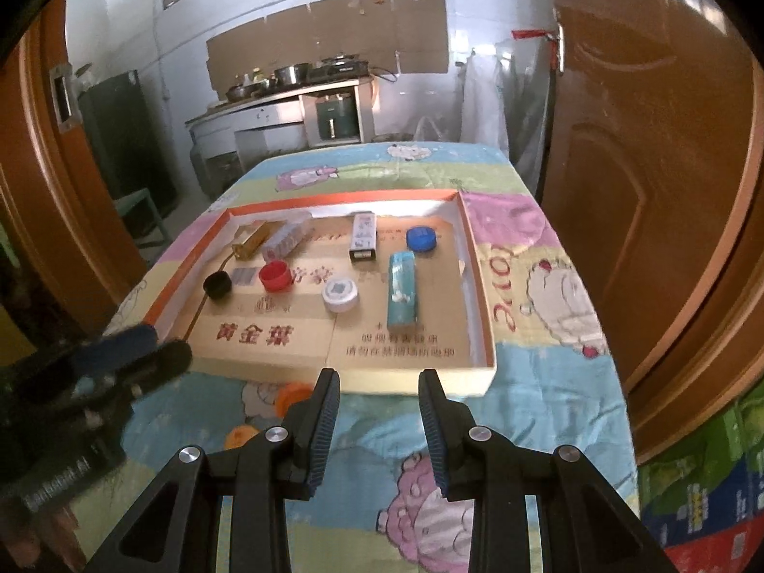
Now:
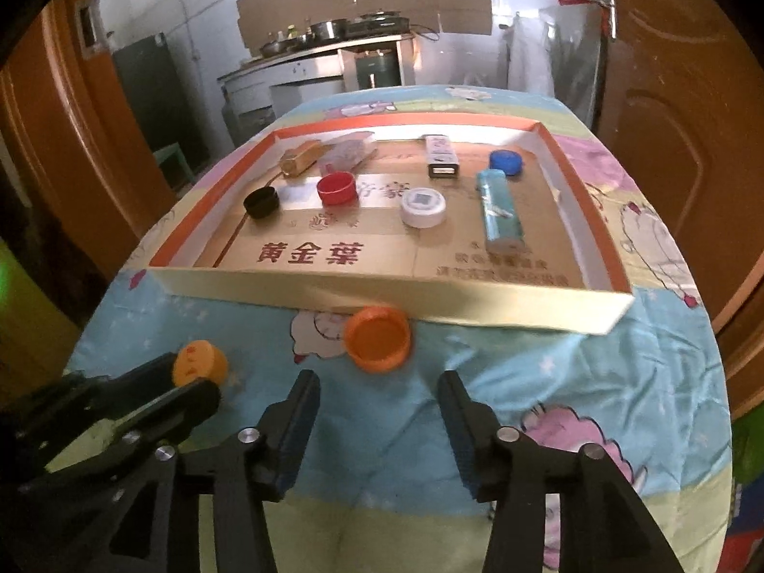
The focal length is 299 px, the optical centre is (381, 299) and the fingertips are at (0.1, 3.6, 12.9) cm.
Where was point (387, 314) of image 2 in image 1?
[305, 388]
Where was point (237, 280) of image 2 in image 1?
[200, 359]
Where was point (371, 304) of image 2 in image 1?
[294, 380]
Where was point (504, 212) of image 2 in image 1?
[404, 297]
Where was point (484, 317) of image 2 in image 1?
[378, 388]
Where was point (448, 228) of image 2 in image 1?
[359, 311]
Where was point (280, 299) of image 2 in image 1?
[232, 373]
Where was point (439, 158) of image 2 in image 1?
[360, 243]
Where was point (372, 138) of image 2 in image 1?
[310, 219]
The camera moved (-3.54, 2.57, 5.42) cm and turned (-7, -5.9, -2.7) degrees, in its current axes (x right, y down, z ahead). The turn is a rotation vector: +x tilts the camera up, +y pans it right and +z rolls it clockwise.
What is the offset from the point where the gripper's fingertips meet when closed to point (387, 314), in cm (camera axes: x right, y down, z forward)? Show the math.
Match in image 1: (305, 388)
Lens distortion: too large to triangulate
Estimated depth ≈ 14.1 cm
Right of the camera = (x - centre x) · depth / focal length = (387 - 381) · 14.1 / 299 = 0.3 cm
Down from the camera = (y - centre y) · depth / focal length = (314 - 299) · 14.1 / 299 = 0.7 cm
Offset = (right, down, depth) - fingertips = (0.3, 0.7, 14.1) - (0.1, 3.6, 12.9) = (0.2, -2.9, 1.2) cm
Between the fingers? no
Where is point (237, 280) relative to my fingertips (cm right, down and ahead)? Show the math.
Match in image 1: (200, 359)
Lens distortion: too large to triangulate
Estimated depth ≈ 15.2 cm
Right of the camera ≈ -8.0 cm
Down from the camera ≈ -1.0 cm
Offset = (right, down, depth) - fingertips = (-8.0, -1.0, 15.2) - (0.1, 3.6, 12.9) = (-8.1, -4.6, 2.3) cm
Between the fingers? no
